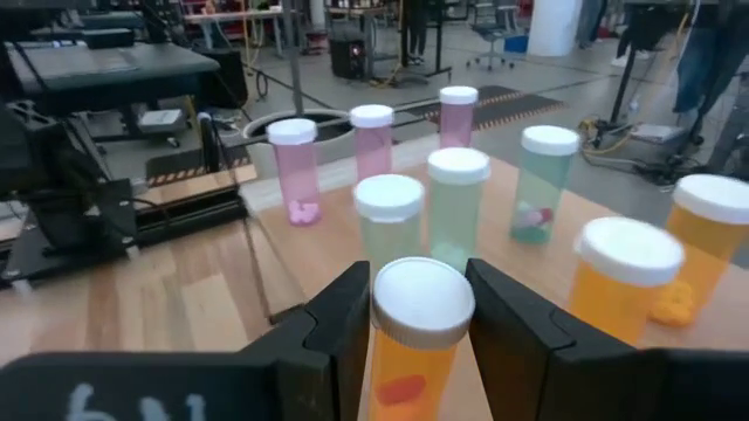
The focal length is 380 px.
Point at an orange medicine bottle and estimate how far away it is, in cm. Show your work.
Position in the image: (423, 292)
Edges: (374, 338), (459, 341)
Size in the image = √((459 - 374)² + (341 - 338)²) = 85 px
Real size ≈ 2.0 cm
Depth = focal length × real size / size in the image = 380 × 2.0 / 85 = 8.9 cm
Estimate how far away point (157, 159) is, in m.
2.798
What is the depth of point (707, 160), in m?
2.377
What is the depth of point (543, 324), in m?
0.068
